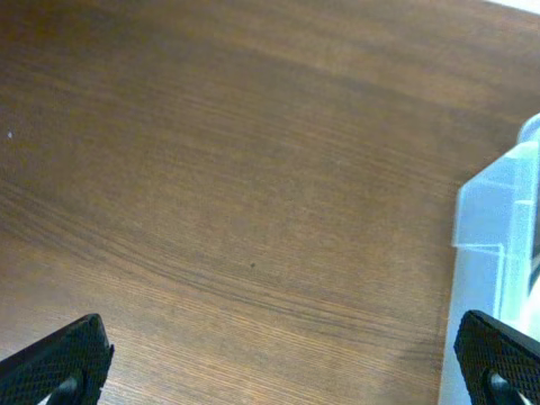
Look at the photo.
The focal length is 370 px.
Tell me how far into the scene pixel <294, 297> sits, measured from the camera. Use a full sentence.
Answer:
In this image, the depth of pixel <294, 297> is roughly 36.2 cm.
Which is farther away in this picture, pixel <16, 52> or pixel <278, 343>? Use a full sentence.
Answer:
Between pixel <278, 343> and pixel <16, 52>, the one that lies farther from the camera is pixel <16, 52>.
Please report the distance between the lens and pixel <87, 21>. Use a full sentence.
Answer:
Looking through the camera, pixel <87, 21> is about 43.0 cm away.
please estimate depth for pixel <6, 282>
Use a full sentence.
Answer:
In camera coordinates, pixel <6, 282> has a depth of 37.5 cm.
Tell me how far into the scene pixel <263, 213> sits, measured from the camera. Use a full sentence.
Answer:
The distance from the camera to pixel <263, 213> comes out to 38.0 cm.
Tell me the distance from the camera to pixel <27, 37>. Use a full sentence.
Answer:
The distance from the camera to pixel <27, 37> comes out to 42.8 cm.
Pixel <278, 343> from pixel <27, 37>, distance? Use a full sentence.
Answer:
distance from pixel <278, 343> to pixel <27, 37> is roughly 44.0 cm
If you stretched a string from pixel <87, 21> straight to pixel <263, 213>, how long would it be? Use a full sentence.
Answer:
Between pixel <87, 21> and pixel <263, 213>, the distance is 30.5 cm.
